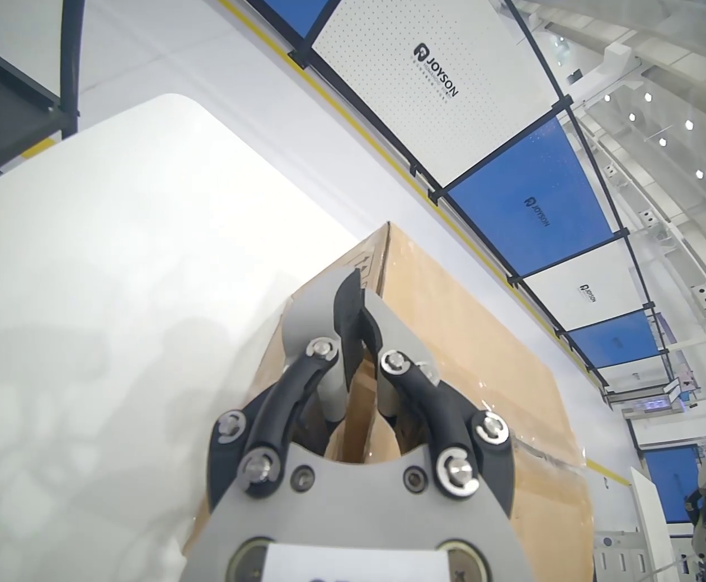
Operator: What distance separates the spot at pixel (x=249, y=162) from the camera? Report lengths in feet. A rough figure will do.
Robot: 1 foot
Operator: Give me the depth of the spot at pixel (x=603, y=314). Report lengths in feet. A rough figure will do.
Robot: 10 feet
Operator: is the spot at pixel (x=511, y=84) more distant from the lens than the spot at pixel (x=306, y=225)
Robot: Yes
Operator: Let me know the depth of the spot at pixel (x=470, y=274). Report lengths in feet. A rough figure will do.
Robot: 8 feet
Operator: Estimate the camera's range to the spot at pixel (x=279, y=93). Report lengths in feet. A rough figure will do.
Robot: 5 feet
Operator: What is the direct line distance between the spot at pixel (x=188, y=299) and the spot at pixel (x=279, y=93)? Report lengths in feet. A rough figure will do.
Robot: 6 feet
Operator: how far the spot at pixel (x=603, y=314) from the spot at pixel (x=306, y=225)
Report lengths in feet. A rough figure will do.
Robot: 14 feet
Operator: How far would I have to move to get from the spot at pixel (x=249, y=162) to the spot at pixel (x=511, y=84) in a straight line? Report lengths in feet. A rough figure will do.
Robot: 7 feet
